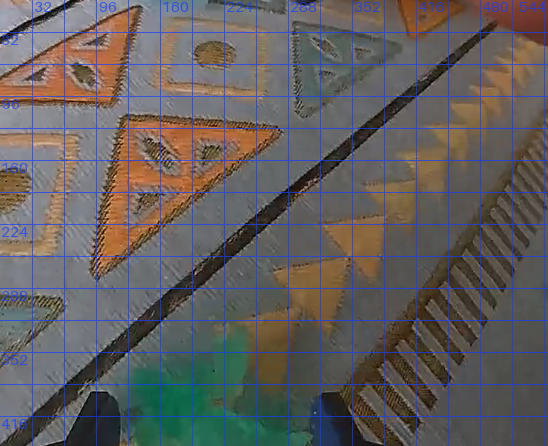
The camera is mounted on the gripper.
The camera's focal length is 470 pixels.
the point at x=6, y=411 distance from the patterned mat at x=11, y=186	0.071 metres
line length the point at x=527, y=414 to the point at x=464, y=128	0.132 metres
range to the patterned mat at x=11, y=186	0.134 metres
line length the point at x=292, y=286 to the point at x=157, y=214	0.048 metres
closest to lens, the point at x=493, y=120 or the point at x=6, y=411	The point at x=6, y=411
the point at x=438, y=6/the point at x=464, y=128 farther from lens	The point at x=438, y=6
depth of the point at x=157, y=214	0.146 metres
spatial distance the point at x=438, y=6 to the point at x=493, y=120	0.090 metres
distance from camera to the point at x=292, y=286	0.149 metres
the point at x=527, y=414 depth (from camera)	0.158 metres
